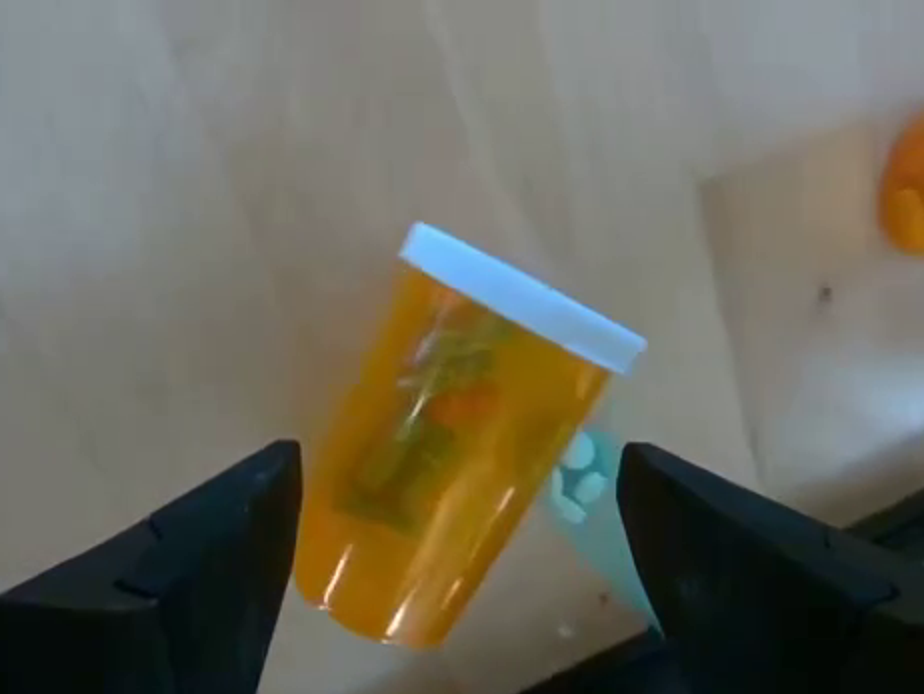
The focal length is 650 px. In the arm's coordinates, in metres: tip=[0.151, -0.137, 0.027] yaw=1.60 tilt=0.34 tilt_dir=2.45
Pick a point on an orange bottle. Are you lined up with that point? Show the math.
Orange bottle: at (497, 359)
Spot straight below the gripper: (445, 470)
Error right in the picture ≈ 0.009 m
Error up in the picture ≈ 0.020 m
Picture right, in the arm's axes = (cos(yaw), sin(yaw)) = (cos(1.60), sin(1.60)) = (-0.029, 1.000)
Picture up, in the arm's axes = (-sin(yaw), cos(yaw)) = (-1.000, -0.029)
Move = error right * picture right + error up * picture up = 0.009 * (-0.029, 1.000) + 0.020 * (-1.000, -0.029) = (-0.020, 0.008) m
Target = tip + move = (0.151, -0.137) + (-0.020, 0.008) = (0.131, -0.129) m
Distance to move = sqrt((-0.020)^2 + 0.008^2) = 0.022 m
Lined up (within 0.02 m)? 0.022 >= 0.02, so no
